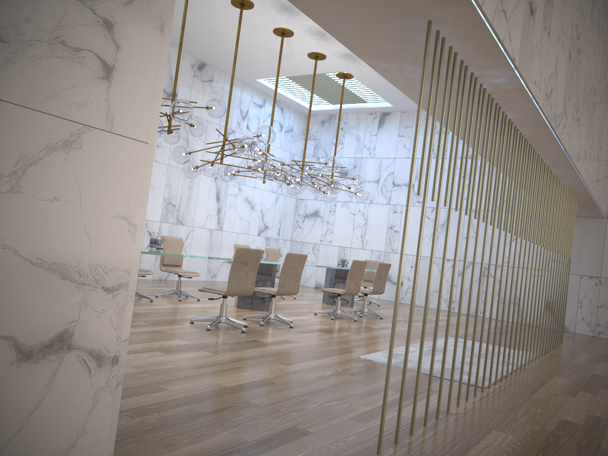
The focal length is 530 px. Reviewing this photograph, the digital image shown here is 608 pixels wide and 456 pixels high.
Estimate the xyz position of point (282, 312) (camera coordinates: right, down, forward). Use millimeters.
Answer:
(-345, 1374, 8611)

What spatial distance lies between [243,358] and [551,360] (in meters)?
4.47

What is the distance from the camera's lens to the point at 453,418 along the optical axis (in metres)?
3.76

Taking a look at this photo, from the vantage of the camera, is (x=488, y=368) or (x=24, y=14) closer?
(x=24, y=14)

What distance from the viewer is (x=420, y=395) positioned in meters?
4.30

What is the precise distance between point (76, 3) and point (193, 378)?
134 inches

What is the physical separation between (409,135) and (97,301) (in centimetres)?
1341

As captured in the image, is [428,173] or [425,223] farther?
[425,223]

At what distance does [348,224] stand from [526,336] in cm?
616

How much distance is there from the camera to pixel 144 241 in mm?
11070

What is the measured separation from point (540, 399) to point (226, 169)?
5.52 metres

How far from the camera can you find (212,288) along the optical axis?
6303mm

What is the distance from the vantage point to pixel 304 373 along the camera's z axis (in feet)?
14.9

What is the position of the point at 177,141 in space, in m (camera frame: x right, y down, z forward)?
(-1.79, -1.24, 7.49)

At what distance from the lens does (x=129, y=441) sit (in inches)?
104

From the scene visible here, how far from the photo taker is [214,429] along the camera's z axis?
296 cm

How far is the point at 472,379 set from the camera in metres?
5.12

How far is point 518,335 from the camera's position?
9.54m

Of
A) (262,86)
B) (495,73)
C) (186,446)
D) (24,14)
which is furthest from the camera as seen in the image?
(262,86)

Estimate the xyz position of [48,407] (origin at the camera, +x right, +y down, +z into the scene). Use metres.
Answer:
(-0.47, 0.33, 0.96)

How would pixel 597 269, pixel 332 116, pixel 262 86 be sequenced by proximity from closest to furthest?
pixel 597 269 → pixel 262 86 → pixel 332 116

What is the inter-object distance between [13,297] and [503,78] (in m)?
3.77

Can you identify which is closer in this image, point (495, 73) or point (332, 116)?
point (495, 73)
